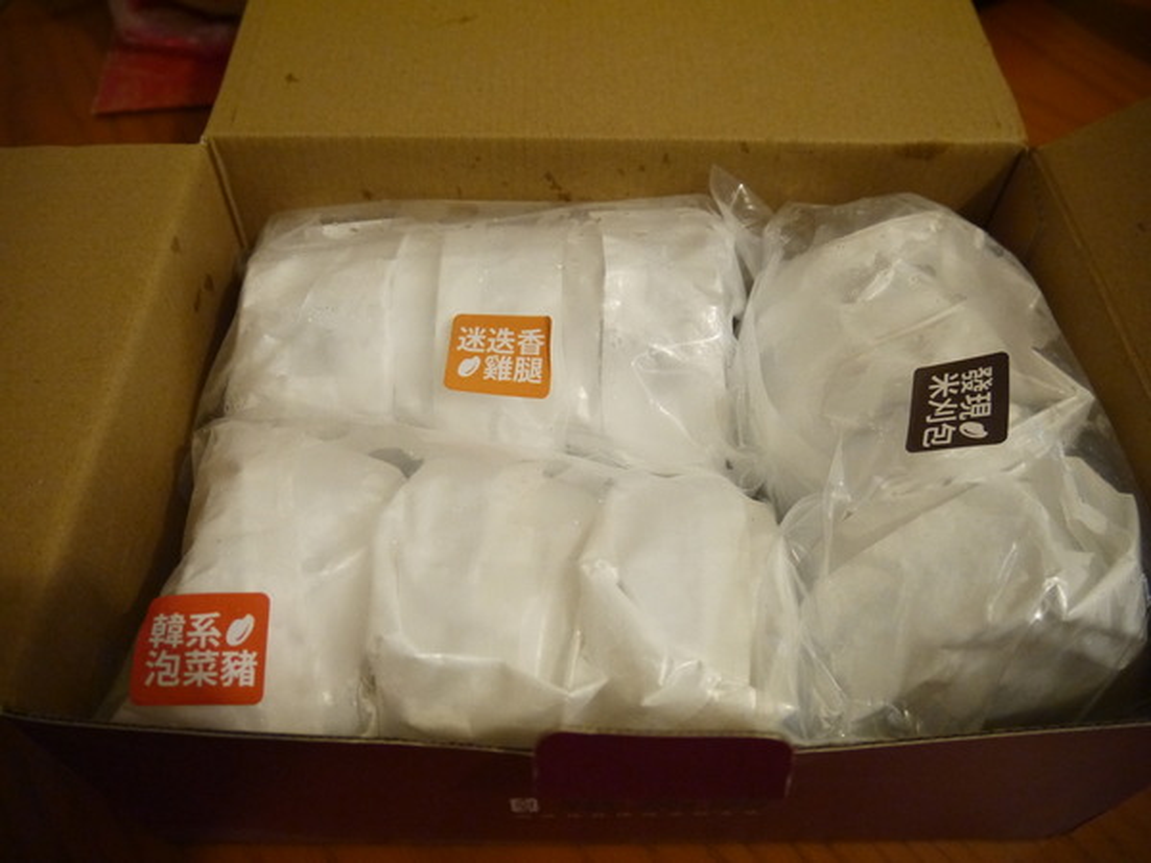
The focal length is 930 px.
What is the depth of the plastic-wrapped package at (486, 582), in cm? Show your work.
Endpoints: (173, 573), (774, 603)
Physical size: about 16.7 cm
Size in pixels = sqrt((774 - 173)^2 + (603 - 573)^2) = 602 px
Depth = focal length * physical size / size in pixels = 930 * 16.7 / 602 = 25.8 cm
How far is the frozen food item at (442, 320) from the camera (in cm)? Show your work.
Endpoints: (240, 297), (735, 339)
Physical size: about 16.2 cm
Size in pixels = sqrt((735 - 240)^2 + (339 - 297)^2) = 497 px
Depth = focal length * physical size / size in pixels = 930 * 16.2 / 497 = 30.3 cm
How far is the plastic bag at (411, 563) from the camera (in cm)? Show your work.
Endpoints: (146, 620), (786, 655)
Physical size: about 17.8 cm
Size in pixels = sqrt((786 - 146)^2 + (655 - 620)^2) = 641 px
Depth = focal length * physical size / size in pixels = 930 * 17.8 / 641 = 25.8 cm
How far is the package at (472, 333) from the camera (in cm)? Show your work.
Endpoints: (238, 302), (733, 336)
Physical size: about 16.2 cm
Size in pixels = sqrt((733 - 238)^2 + (336 - 302)^2) = 496 px
Depth = focal length * physical size / size in pixels = 930 * 16.2 / 496 = 30.4 cm
